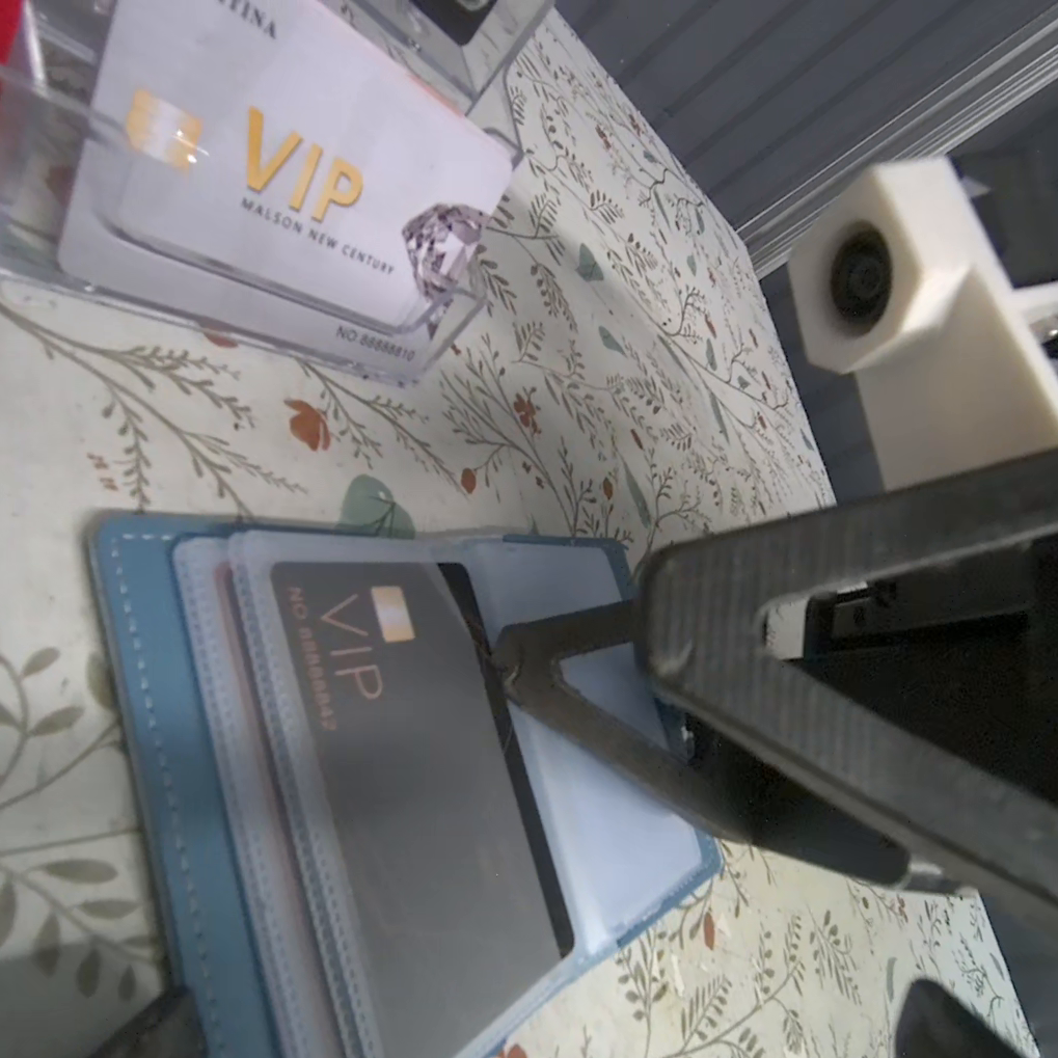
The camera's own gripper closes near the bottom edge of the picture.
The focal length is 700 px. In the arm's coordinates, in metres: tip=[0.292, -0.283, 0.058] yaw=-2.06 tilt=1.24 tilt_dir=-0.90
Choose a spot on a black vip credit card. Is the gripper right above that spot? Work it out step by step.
Black vip credit card: pixel (459, 905)
Spot straight below the gripper: (382, 1045)
Offset right in the picture ≈ 0.013 m
Offset up in the picture ≈ 0.022 m
Picture right, in the arm's axes = (cos(yaw), sin(yaw)) = (cos(-2.06), sin(-2.06)) = (-0.470, -0.883)
Picture up, in the arm's axes = (-sin(yaw), cos(yaw)) = (0.883, -0.470)
Move = offset right × picture right + offset up × picture up = 0.013 × (-0.470, -0.883) + 0.022 × (0.883, -0.470) = (0.013, -0.022) m
Goal = tip + move = (0.292, -0.283) + (0.013, -0.022) = (0.305, -0.305) m
Distance to move = √(0.013² + (-0.022)²) = 0.026 m
Lined up (within 0.02 m)? 0.026 ≥ 0.02, so no
